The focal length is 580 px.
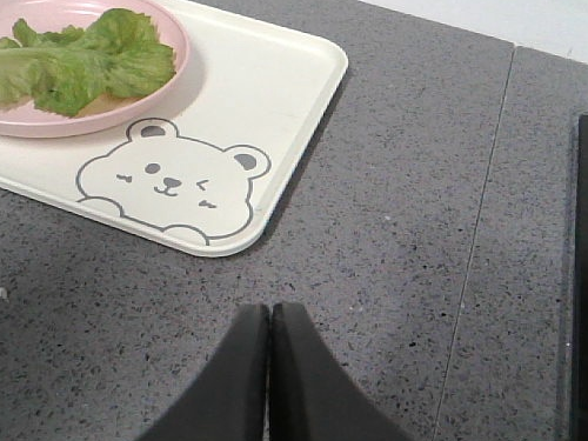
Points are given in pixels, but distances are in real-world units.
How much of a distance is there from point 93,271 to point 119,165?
0.087 metres

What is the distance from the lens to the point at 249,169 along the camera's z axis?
0.393 metres

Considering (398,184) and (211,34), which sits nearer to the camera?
(398,184)

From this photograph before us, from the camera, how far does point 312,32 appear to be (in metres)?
0.544

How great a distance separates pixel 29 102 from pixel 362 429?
1.286 ft

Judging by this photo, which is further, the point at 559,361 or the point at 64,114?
the point at 64,114

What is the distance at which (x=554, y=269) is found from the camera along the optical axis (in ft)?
1.217

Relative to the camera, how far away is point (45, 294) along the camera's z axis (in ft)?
1.002

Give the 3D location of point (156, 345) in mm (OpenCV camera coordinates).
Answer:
(-69, 63, 295)

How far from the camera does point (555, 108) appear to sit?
1.656 feet

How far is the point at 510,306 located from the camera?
13.58 inches

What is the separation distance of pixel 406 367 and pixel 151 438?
252mm

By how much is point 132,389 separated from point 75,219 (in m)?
0.117

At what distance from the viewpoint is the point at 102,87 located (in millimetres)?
392

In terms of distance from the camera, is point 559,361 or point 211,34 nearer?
point 559,361

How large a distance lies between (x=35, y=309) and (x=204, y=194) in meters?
0.122

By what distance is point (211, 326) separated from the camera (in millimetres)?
307

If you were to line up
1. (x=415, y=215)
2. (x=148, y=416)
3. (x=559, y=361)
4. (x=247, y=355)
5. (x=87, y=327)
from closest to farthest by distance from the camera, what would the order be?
(x=247, y=355), (x=148, y=416), (x=87, y=327), (x=559, y=361), (x=415, y=215)

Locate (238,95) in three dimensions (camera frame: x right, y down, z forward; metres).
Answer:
(-0.043, -0.098, 0.451)

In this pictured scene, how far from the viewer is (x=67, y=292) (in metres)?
0.309

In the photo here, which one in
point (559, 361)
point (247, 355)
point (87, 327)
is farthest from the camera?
point (559, 361)

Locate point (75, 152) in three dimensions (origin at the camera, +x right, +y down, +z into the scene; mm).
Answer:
(-144, -45, 380)

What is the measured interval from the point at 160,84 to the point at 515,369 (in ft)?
0.983
